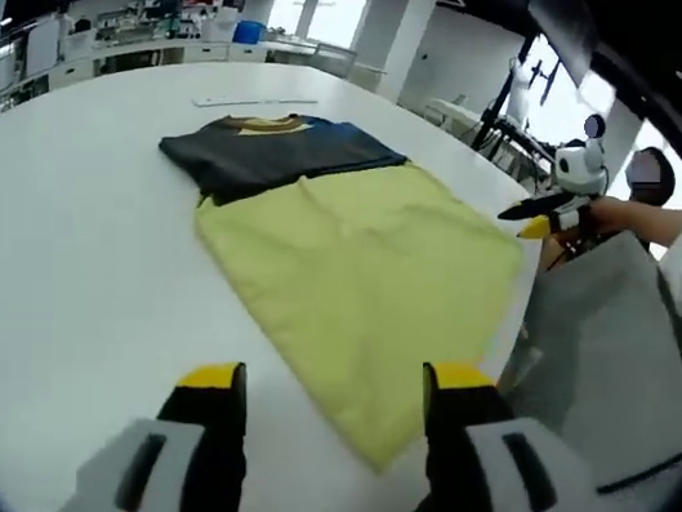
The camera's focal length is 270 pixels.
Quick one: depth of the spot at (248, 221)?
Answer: 21.7 centimeters
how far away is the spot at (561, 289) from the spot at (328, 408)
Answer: 31.0 centimeters
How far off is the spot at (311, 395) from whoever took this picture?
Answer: 13.9 centimeters
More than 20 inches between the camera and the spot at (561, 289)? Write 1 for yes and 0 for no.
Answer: 0
